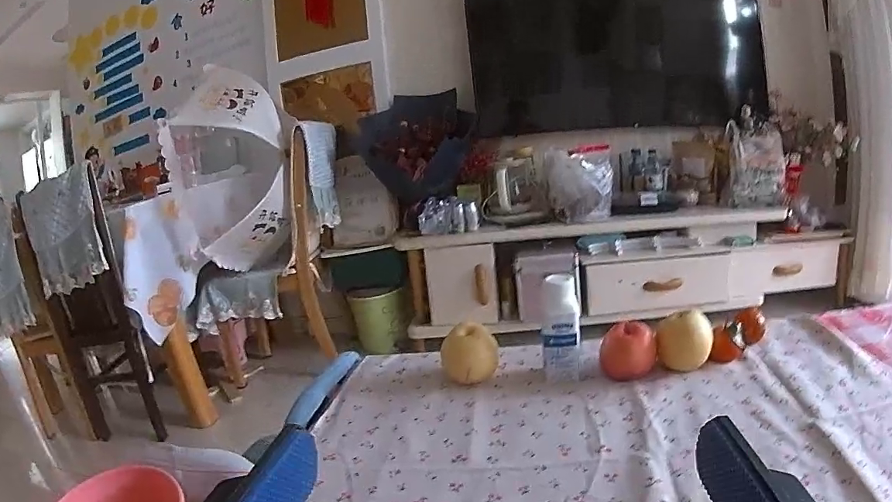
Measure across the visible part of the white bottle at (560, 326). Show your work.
Actual size ≈ 14.3 cm
Opposite edges: (560, 273), (560, 381)
Size in pixels = 381 - 273 = 108 px
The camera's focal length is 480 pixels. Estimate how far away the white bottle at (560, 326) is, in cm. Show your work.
Distance from the camera = focal length × actual size / size in pixels = 480 × 14.3 / 108 = 63.6 cm
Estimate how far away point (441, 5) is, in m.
1.623
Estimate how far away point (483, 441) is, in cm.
51.1
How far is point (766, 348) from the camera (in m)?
0.623
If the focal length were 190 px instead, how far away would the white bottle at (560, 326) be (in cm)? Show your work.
Distance from the camera = focal length × actual size / size in pixels = 190 × 14.3 / 108 = 25.2 cm
